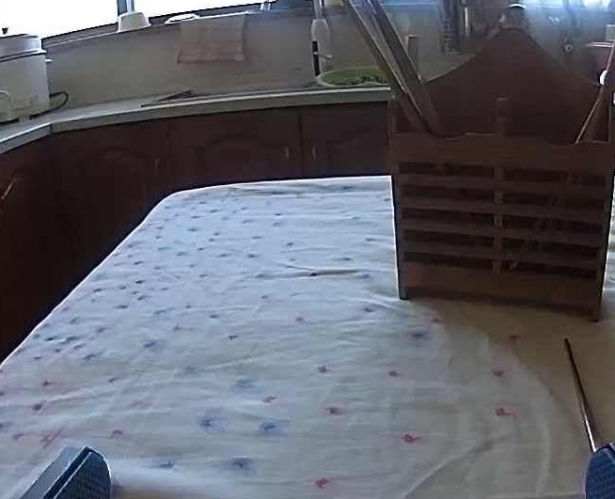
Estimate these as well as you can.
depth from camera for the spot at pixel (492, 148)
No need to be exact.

That's 0.3 metres.

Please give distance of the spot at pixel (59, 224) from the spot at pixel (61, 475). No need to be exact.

approx 1.6 metres

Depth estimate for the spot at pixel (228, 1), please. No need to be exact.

Somewhere near 2.1 metres.

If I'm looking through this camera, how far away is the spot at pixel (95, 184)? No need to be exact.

I'd estimate 1.6 metres.

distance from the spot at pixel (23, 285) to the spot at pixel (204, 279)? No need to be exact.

About 1.1 metres, straight-line.

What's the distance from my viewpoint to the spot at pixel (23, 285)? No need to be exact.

The spot at pixel (23, 285) sits about 1.4 metres away.

